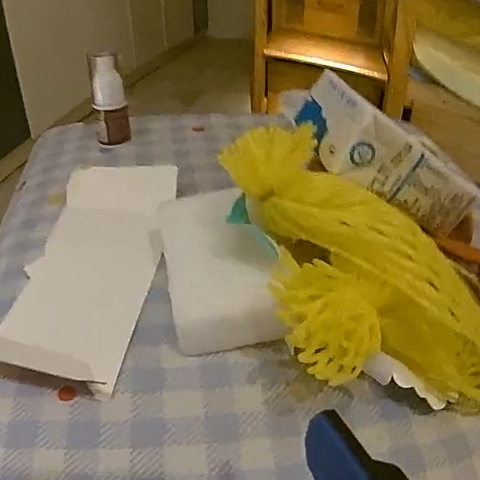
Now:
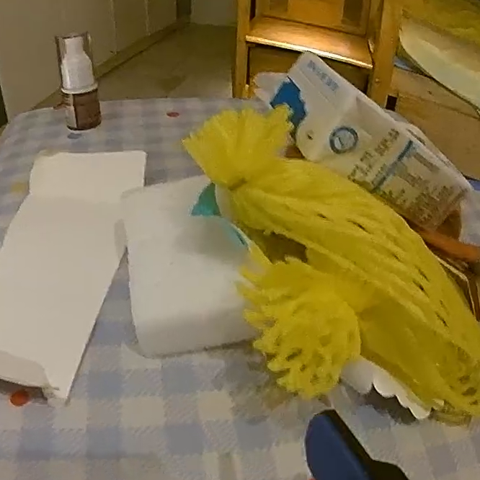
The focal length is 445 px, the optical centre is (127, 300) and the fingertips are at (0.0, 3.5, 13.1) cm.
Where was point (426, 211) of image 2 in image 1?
[439, 218]
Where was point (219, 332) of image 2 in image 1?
[253, 331]
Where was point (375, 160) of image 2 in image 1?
[391, 171]
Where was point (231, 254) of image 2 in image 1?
[262, 259]
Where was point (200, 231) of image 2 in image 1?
[232, 239]
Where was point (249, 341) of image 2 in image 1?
[280, 339]
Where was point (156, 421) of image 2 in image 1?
[196, 412]
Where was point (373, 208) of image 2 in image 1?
[390, 215]
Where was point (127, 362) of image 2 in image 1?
[167, 360]
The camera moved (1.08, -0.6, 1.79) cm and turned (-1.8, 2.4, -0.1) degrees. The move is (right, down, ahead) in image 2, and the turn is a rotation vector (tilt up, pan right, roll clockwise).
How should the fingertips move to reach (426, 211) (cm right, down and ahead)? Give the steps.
In image 1: (439, 218)
Lens distortion: too large to triangulate
Depth ≈ 19.8 cm
Right of the camera ≈ 16.3 cm
Down from the camera ≈ -4.9 cm
From the fingertips = (right, down, depth) − fingertips = (16.3, -4.9, 19.8) − (0.0, 3.5, 13.1) = (16.3, -8.4, 6.7) cm
Would closing now pinch that exact spot? no
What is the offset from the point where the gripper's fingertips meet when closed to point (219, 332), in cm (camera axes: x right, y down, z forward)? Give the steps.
In image 1: (253, 331)
Lens distortion: small
Corrected for the turn = (253, 331) rotated by (1.8, -2.4, 0.1) degrees = (233, 317)
Disparity in y = 317 − 332 = -15 px
Pixels from centre = 317 − 300 = 17 px
Depth = (focal length × move down − pixels from centre × move ahead) / disparity = (445 × (-0.6) − 17 × 1.79) / (-15) = (-267 − 30.43) / (-15) = -297.43 / (-15) = 19.8 cm
Right of the camera = (x − centre x) × depth / focal length = (219 − 127) × 19.8 / 445 = 4.1 cm
Down from the camera = (y − centre y) × depth / focal length = (332 − 300) × 19.8 / 445 = 1.4 cm
From the fingertips = (right, down, depth) − fingertips = (4.1, 1.4, 19.8) − (0.0, 3.5, 13.1) = (4.1, -2.1, 6.7) cm
Would closing now pinch that exact spot? no
